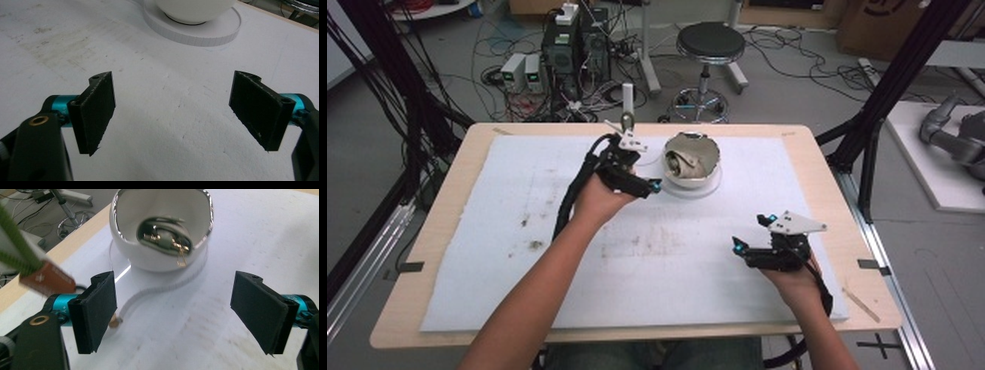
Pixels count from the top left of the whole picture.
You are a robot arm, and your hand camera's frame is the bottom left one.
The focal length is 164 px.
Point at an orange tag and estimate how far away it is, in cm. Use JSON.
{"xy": [45, 280], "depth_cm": 11.0}
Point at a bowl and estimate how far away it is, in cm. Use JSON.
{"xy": [128, 223], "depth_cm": 22.8}
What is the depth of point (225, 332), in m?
0.203
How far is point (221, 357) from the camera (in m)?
0.188
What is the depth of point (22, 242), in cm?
9.3
